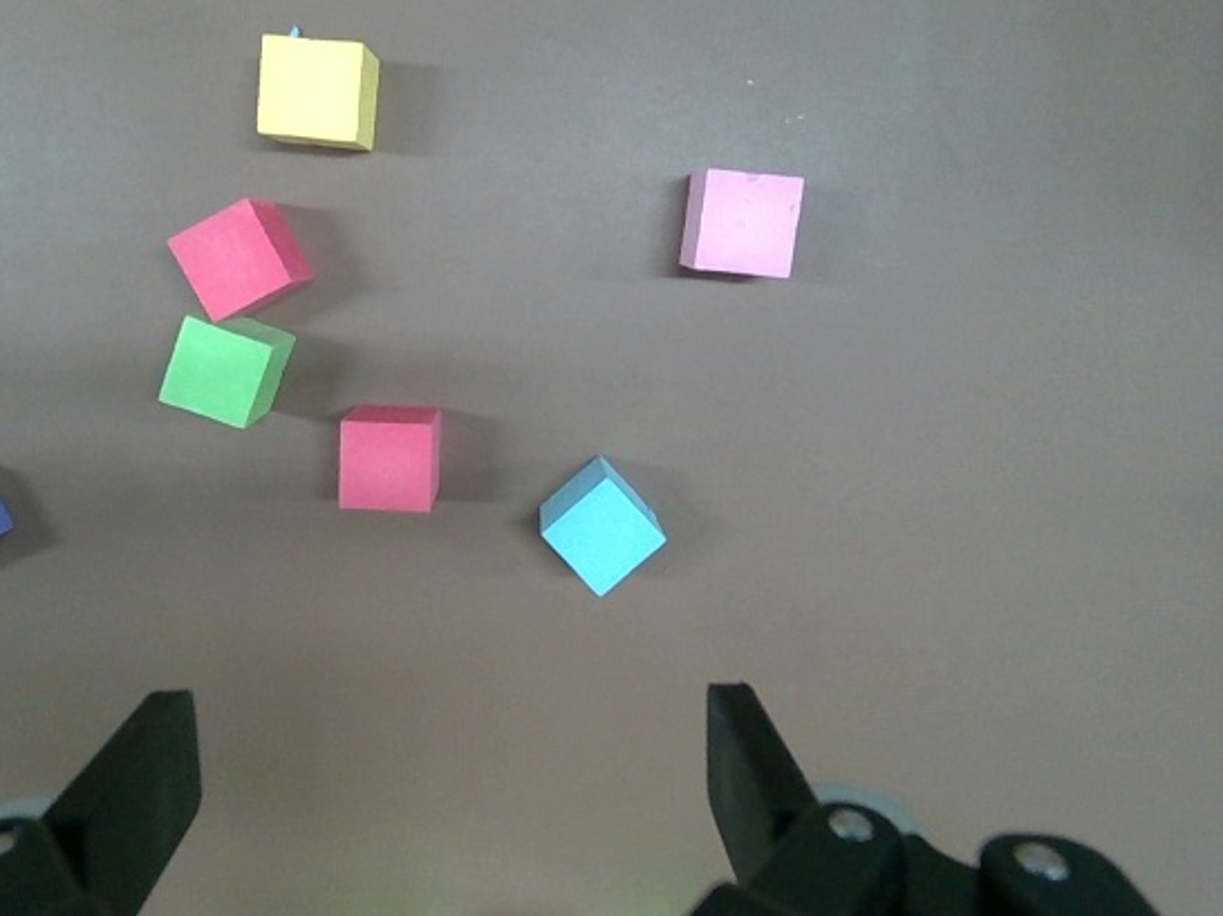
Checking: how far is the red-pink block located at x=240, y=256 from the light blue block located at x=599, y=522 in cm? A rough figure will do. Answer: About 28 cm.
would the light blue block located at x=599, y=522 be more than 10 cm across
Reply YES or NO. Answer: NO.
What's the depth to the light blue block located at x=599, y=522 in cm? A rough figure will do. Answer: About 56 cm.
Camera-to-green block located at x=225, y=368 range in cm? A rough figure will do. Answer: About 56 cm.
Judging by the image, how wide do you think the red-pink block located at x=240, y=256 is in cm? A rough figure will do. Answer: About 7 cm.
